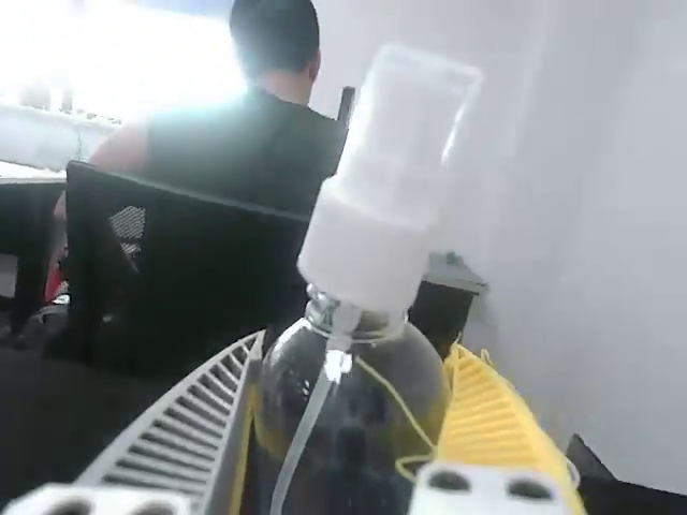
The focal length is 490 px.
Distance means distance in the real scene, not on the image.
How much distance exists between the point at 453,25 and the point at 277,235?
4.884 feet

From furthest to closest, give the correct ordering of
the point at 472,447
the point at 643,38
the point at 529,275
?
the point at 529,275
the point at 643,38
the point at 472,447

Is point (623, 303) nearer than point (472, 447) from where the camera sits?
No

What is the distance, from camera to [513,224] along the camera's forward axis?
4.987 ft

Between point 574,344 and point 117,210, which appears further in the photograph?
point 574,344

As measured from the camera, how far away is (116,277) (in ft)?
2.103

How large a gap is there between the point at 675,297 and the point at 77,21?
7.883 ft

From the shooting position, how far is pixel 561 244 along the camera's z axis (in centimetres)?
132.9

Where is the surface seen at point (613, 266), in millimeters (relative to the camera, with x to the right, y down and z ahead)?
(649, 35, 1131)

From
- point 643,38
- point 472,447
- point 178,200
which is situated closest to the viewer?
point 472,447

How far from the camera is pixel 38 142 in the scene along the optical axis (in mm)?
2089

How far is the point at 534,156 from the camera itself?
1477 mm

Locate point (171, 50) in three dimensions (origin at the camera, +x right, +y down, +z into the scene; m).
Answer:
(-0.692, -0.866, 2.119)

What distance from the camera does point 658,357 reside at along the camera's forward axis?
960 mm

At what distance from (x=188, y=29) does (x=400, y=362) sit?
90.43 inches

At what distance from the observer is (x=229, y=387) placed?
0.345 feet

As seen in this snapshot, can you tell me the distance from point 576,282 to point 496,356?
1.388 feet

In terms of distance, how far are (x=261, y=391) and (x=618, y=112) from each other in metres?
1.343

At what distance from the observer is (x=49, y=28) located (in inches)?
84.91

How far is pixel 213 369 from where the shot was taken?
0.359ft

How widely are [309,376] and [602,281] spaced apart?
1.234m

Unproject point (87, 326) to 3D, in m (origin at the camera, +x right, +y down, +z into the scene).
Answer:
(-0.334, 0.103, 0.671)

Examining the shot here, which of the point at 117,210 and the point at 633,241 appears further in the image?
the point at 633,241
